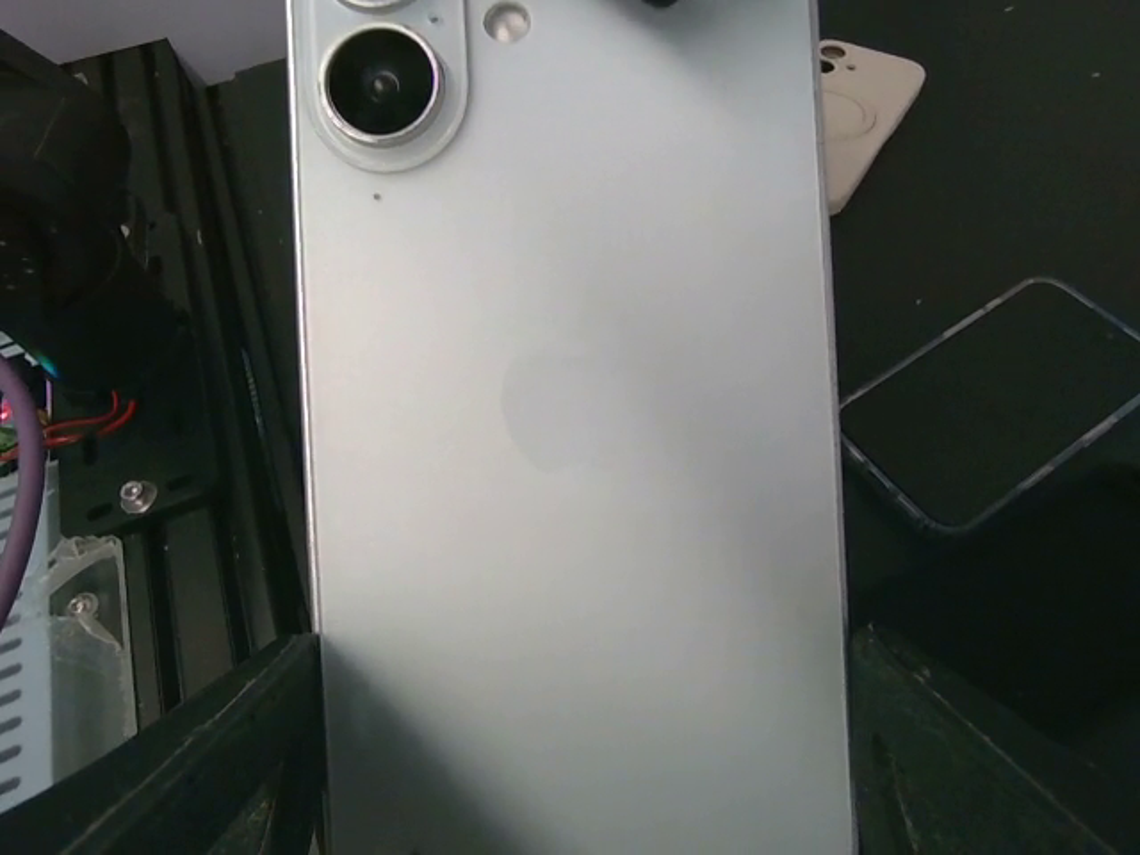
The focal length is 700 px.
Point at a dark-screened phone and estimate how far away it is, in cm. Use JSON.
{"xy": [996, 428], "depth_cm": 30.2}
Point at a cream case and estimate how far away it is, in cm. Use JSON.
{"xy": [871, 89], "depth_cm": 42.7}
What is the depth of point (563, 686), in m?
0.090
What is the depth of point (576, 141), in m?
0.089
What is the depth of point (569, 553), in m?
0.090
